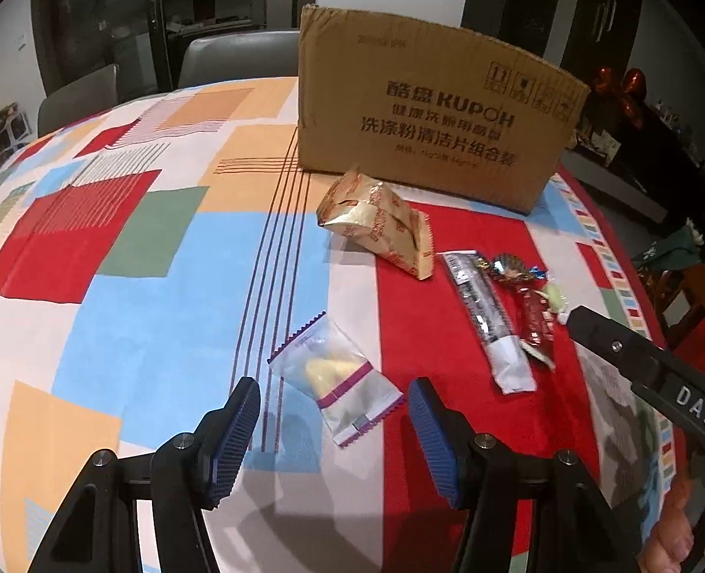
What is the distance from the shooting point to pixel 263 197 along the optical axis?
23.5 cm

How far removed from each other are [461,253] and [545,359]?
9.3 cm

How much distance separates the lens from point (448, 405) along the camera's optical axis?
0.15m

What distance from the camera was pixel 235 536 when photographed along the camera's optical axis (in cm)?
9.6

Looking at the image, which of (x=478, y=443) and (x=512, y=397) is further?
(x=512, y=397)

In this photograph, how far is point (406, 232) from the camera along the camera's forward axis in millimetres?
193

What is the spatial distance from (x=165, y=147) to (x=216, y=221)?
0.19 metres

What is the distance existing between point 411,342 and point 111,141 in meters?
0.51

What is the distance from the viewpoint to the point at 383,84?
186 millimetres

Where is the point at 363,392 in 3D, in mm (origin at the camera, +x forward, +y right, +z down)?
(142, 6, 52)

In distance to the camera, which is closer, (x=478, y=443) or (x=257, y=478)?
(x=478, y=443)

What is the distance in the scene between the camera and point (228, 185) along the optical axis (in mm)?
243

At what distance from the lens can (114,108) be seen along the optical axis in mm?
434

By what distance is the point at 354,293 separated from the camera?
18.7 centimetres

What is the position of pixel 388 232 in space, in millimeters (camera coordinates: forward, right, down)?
(184, 22, -33)

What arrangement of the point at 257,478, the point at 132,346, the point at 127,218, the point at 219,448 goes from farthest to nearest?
the point at 127,218 → the point at 132,346 → the point at 257,478 → the point at 219,448

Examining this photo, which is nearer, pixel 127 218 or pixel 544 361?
pixel 544 361

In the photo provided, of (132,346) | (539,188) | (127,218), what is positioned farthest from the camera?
(539,188)

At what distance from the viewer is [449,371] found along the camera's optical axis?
0.16 meters

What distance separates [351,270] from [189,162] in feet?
0.73

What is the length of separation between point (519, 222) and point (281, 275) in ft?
0.76

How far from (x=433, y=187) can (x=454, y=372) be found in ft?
0.56

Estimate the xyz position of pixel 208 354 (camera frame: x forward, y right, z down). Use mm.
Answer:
(151, -80, 37)
